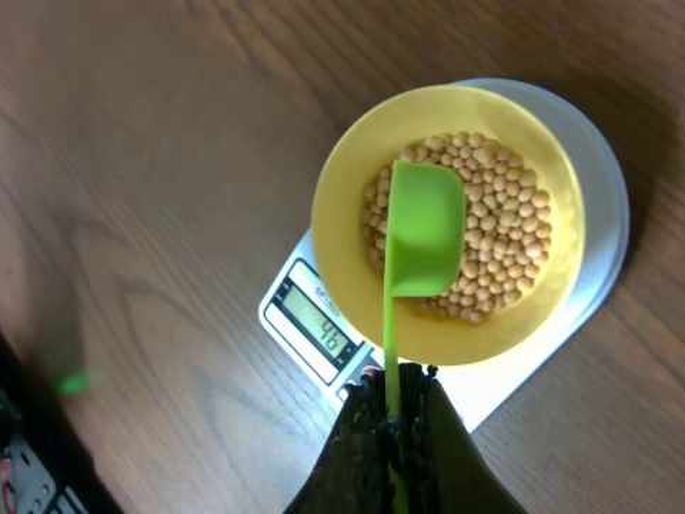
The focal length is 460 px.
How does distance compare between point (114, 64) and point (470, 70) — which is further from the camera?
point (114, 64)

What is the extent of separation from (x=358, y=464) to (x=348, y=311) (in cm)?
15.2

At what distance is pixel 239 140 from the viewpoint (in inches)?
13.51

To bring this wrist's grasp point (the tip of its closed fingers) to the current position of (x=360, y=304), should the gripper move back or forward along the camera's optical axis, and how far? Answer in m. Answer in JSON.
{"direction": "forward", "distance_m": 0.130}

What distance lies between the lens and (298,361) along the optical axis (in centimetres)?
31.2

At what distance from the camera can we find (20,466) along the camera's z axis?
1.457ft

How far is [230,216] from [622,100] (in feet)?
0.867

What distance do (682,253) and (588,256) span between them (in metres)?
0.060

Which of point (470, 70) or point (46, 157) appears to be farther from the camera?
point (46, 157)

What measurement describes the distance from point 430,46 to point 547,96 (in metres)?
0.089

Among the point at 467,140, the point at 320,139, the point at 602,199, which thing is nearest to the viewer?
the point at 602,199

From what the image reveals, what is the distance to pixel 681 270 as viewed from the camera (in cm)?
22.0

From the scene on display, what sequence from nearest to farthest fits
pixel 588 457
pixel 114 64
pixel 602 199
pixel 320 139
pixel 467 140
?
1. pixel 602 199
2. pixel 467 140
3. pixel 588 457
4. pixel 320 139
5. pixel 114 64

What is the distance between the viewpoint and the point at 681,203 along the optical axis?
0.717 feet

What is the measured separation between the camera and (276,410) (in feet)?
1.127

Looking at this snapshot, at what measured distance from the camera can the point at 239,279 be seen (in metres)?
0.351

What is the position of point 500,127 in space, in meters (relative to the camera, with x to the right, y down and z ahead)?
(0.071, -0.058, 0.201)

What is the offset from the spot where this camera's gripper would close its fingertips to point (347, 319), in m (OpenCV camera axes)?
(-0.005, -0.006, 0.121)

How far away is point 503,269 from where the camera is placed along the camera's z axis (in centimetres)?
21.8

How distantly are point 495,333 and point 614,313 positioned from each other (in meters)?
0.083

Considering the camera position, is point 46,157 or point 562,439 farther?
point 46,157

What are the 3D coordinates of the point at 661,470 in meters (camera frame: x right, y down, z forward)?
(0.169, 0.113, 0.229)

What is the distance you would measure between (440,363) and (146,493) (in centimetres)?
34.0

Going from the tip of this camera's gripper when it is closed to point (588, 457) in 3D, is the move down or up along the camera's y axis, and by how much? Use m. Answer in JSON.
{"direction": "down", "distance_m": 0.078}

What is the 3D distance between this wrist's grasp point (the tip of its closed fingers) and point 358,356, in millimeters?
194

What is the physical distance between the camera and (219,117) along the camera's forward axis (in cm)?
35.0

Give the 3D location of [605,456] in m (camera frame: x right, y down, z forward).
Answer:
(0.145, 0.110, 0.242)
